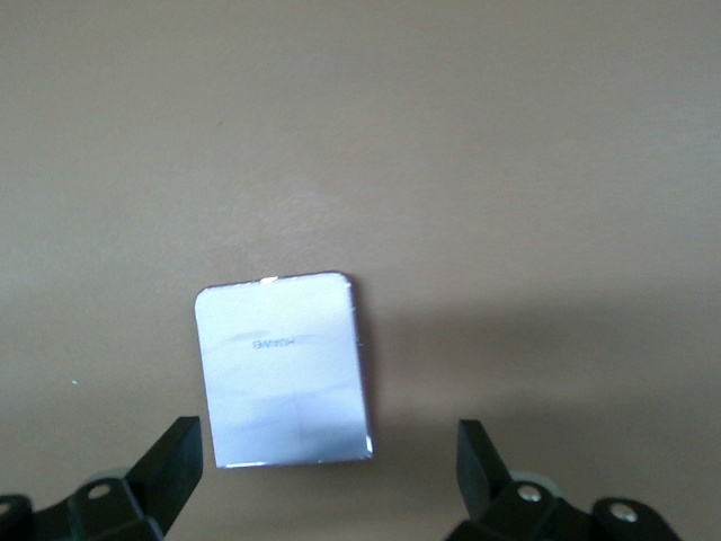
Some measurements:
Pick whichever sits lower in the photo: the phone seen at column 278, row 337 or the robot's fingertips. the robot's fingertips
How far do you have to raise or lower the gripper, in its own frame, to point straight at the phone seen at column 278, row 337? 26 millimetres up
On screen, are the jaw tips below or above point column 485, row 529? above
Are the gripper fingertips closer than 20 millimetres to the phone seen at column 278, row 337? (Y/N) N
